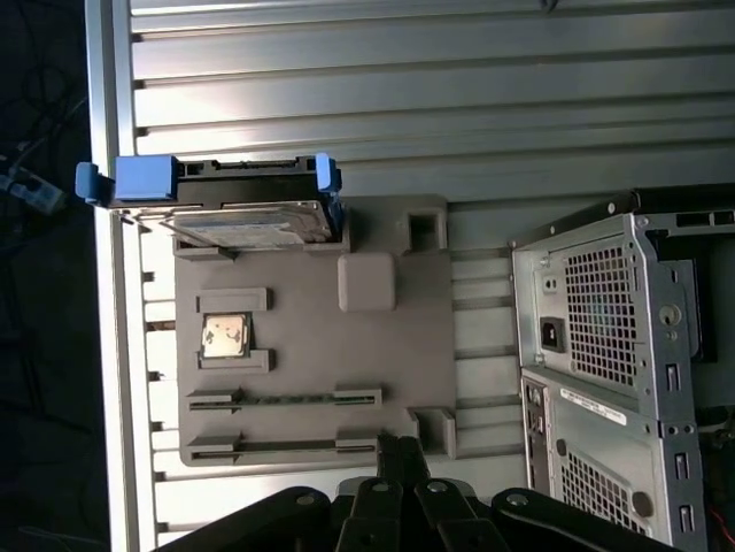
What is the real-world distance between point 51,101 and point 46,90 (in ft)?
0.108

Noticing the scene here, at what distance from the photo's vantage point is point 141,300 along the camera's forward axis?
364 mm

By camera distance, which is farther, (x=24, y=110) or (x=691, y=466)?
(x=24, y=110)

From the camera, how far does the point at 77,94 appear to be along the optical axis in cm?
118.0

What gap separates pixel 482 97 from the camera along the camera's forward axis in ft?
1.231

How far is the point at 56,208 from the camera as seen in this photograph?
1.158 m

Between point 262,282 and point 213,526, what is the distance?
27.6cm

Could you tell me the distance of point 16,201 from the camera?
1153 mm

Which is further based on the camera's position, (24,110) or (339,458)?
(24,110)

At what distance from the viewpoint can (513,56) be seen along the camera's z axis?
1.237ft

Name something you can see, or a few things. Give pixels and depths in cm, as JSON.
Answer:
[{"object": "processor chip", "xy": [225, 336], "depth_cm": 34.7}, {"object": "grey fixture tray", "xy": [392, 345], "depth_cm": 36.0}, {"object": "disk", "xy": [230, 206], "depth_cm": 21.4}, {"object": "memory stick", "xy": [286, 399], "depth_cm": 34.5}]

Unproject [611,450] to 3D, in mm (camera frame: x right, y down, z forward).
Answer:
(126, 87, 232)

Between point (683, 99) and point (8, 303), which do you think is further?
point (8, 303)

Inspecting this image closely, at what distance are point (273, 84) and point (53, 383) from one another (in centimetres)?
112.9

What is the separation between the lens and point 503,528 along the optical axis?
4.10 inches

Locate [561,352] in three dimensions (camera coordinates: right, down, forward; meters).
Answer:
(0.134, 0.049, 0.314)

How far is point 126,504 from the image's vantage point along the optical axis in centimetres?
35.5
